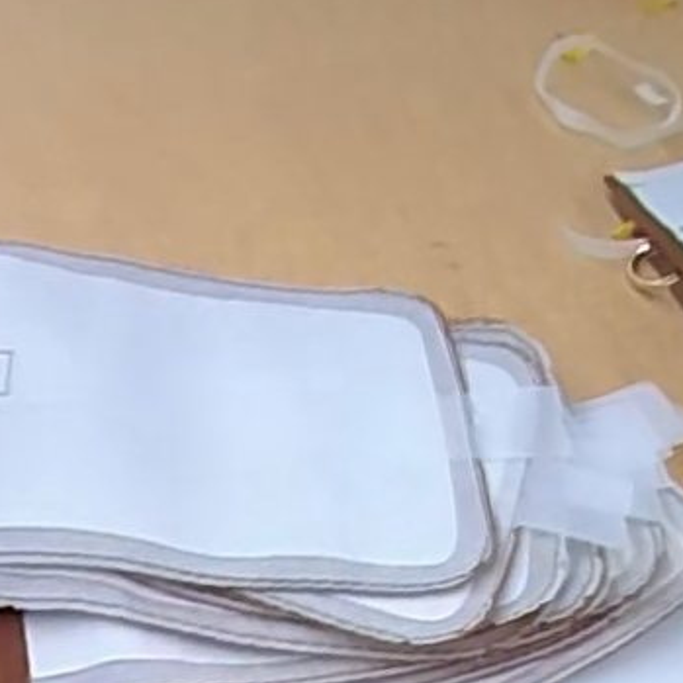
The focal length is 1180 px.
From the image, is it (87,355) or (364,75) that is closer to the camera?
(87,355)

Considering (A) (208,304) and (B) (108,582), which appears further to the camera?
(A) (208,304)

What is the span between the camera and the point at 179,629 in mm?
327

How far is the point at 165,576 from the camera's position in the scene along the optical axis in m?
0.330

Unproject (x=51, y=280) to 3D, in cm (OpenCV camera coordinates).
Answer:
(-9.6, -2.0, 39.6)

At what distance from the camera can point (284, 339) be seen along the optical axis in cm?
40.8

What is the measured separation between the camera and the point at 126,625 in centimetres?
32.3

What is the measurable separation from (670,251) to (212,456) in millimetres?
224

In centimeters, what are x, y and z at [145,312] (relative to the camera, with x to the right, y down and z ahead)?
(-6.6, -1.0, 40.0)

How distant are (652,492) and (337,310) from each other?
0.425 feet

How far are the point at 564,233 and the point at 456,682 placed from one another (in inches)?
8.96

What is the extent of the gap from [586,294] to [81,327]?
0.208 meters

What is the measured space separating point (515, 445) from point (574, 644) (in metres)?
0.070

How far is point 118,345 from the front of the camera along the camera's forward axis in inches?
15.12

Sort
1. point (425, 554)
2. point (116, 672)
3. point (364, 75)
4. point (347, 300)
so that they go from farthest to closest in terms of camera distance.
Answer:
1. point (364, 75)
2. point (347, 300)
3. point (425, 554)
4. point (116, 672)

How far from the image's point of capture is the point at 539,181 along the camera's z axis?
531mm

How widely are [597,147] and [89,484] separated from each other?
1.009 ft

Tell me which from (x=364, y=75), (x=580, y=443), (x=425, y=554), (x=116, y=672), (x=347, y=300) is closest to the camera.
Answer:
(x=116, y=672)

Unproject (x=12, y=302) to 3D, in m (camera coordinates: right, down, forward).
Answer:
(-0.106, -0.013, 0.384)

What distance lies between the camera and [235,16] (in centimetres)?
61.4

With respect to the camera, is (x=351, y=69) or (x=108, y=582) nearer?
(x=108, y=582)

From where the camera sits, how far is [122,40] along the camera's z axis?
58.8cm

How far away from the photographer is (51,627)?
12.60 inches
